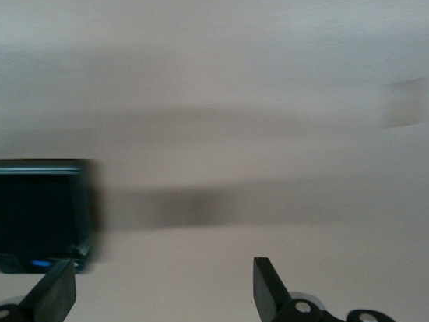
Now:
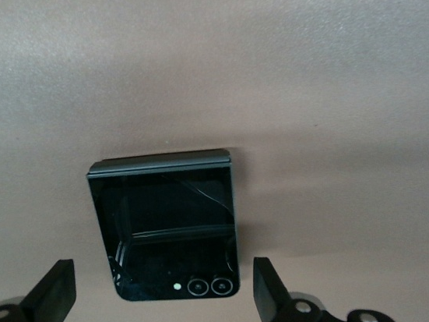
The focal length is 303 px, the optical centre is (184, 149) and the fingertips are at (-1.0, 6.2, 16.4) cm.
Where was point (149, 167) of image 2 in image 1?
[23, 169]
